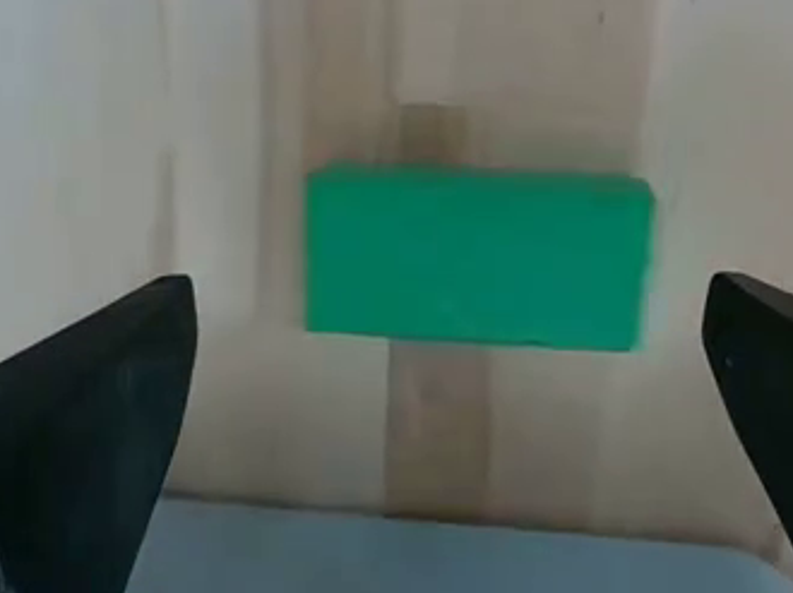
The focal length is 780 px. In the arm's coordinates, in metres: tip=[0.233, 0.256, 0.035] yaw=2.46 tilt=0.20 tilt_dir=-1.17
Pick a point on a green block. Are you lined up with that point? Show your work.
Green block: at (477, 258)
Where the gripper would land: (484, 245)
Gap right in the image ≈ -0.002 m
Gap up in the image ≈ -0.003 m
Image right, in the arm's axes = (cos(yaw), sin(yaw)) = (cos(2.46), sin(2.46)) = (-0.777, 0.630)
Image up, in the arm's axes = (-sin(yaw), cos(yaw)) = (-0.630, -0.777)
Move = gap right × image right + gap up × image up = -0.002 × (-0.777, 0.630) + (-0.003) × (-0.630, -0.777) = (0.003, 0.001) m
Target = tip + move = (0.233, 0.256) + (0.003, 0.001) = (0.236, 0.257) m
Distance to move = √(0.003² + 0.001²) = 0.003 m
Lined up (within 0.02 m)? 0.003 < 0.02, so yes
